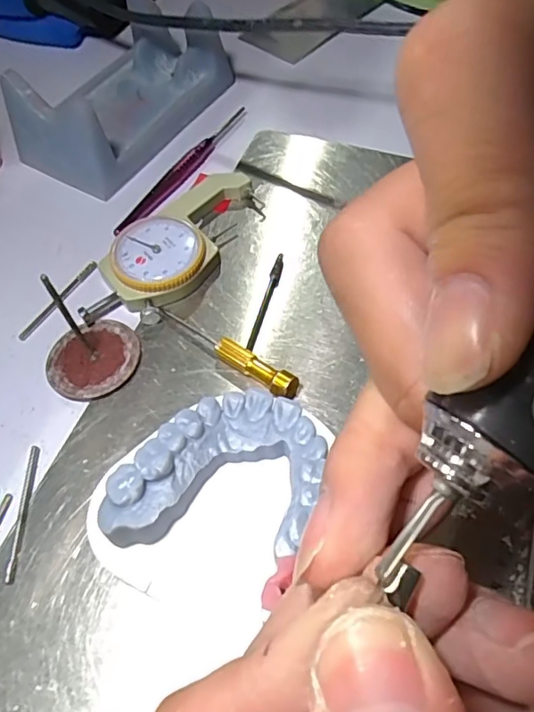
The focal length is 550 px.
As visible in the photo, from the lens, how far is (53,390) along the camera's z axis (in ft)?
0.658

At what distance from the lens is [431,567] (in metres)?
0.086

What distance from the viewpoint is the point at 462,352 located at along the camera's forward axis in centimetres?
7.1

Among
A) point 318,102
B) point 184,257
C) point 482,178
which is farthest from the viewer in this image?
point 318,102

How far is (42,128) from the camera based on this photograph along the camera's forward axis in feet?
0.807

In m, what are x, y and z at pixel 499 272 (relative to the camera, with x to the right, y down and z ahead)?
(0.030, -0.011, 0.071)

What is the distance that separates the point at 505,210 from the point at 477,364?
20 mm

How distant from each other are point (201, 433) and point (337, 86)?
217 mm

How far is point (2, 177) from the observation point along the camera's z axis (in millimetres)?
268

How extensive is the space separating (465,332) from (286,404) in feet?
0.306

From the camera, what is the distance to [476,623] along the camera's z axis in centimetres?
8.8

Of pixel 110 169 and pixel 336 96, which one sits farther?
pixel 336 96

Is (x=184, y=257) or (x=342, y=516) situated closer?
(x=342, y=516)

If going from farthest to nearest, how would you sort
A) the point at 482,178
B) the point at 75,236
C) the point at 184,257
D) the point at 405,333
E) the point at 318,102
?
the point at 318,102
the point at 75,236
the point at 184,257
the point at 405,333
the point at 482,178

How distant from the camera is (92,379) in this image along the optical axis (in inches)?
7.88

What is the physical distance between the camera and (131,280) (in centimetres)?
21.2

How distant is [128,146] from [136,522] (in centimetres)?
18.6

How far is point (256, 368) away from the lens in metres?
0.193

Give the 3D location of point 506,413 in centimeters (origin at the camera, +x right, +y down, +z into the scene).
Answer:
(3.2, 0.8, 7.4)

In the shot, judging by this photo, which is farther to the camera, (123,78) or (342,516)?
(123,78)

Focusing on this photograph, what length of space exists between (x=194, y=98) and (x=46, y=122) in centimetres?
7.7

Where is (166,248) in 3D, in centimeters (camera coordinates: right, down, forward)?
(-4.1, -4.3, 21.9)
